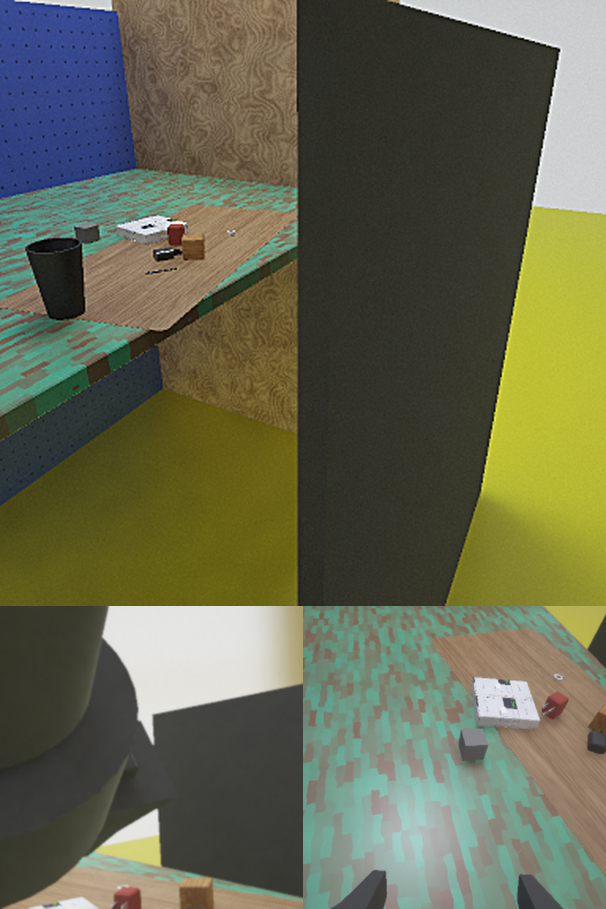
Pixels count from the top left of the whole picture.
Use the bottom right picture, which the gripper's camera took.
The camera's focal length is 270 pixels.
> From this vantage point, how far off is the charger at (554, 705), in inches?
17.5 in
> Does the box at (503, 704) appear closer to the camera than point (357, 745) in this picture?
no
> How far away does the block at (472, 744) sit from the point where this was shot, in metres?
0.362 m
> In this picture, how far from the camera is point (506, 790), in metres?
0.361 m
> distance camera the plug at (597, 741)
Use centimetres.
41.6 cm
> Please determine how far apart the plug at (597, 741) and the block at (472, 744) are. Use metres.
0.201 m
